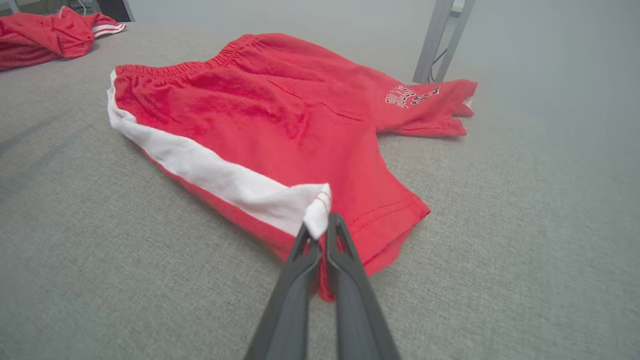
Of pixel [539, 37] and pixel [172, 167], the camera is farther from pixel [539, 37].
In the real scene, pixel [182, 42] and pixel [539, 37] are separated by 26.1in, point to point.
Depth comparison of pixel [383, 95] and pixel [529, 199]: the farther is pixel [383, 95].
In the depth comparison of pixel [182, 42] and pixel [589, 199], the closer one is pixel [589, 199].
Along the camera's viewing axis, pixel [283, 128] is 9.2in out.
